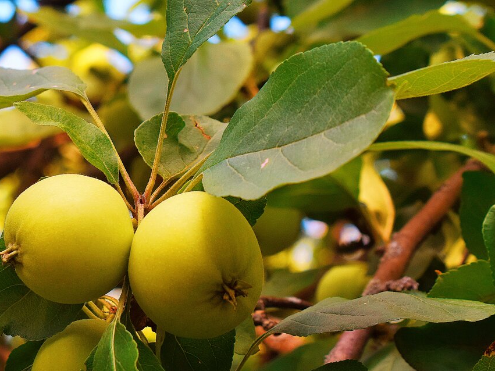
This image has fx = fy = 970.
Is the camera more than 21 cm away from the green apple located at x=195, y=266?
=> Yes.
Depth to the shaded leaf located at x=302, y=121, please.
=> 26.7 cm.
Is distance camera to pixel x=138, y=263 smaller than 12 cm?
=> No.
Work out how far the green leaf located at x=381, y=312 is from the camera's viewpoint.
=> 29.2 cm.
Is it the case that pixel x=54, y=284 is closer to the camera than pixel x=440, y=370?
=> Yes.
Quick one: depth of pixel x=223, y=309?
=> 27.7 cm.
